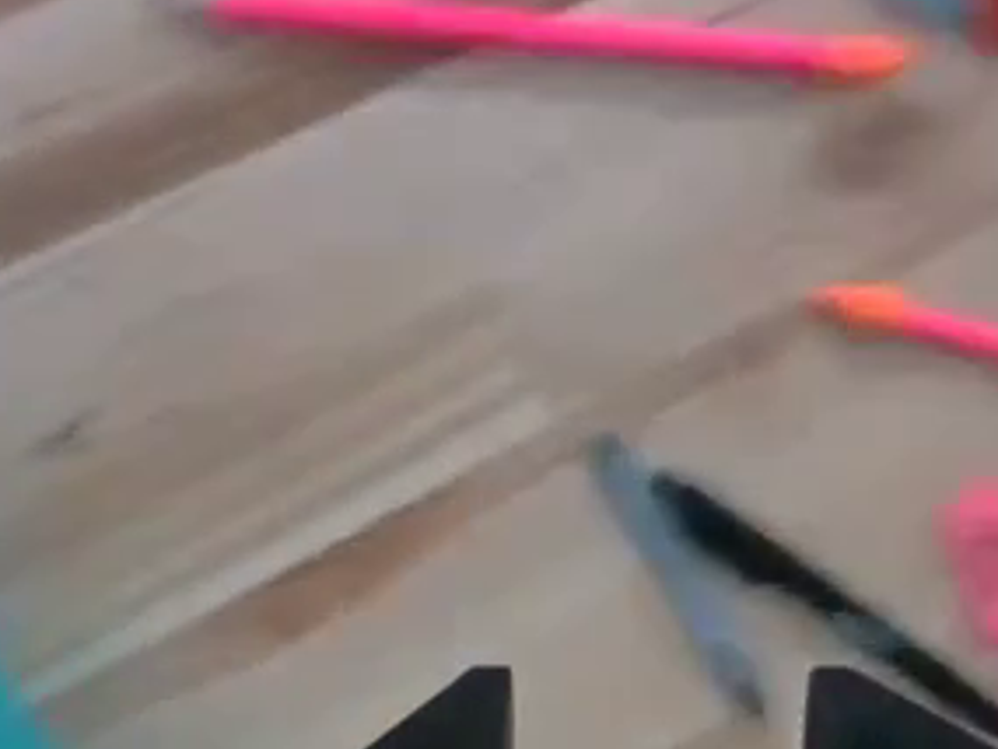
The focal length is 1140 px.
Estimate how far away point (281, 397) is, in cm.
26.6
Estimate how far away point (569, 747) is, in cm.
30.1
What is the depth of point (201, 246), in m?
0.256
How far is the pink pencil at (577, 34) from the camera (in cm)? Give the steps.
Actual size ≈ 17.2 cm
Edges: (212, 2), (906, 63)
Apparent size = √((906 - 212)² + (63 - 2)²) = 697 px
Depth = focal length × actual size / apparent size = 1140 × 17.2 / 697 = 28.1 cm
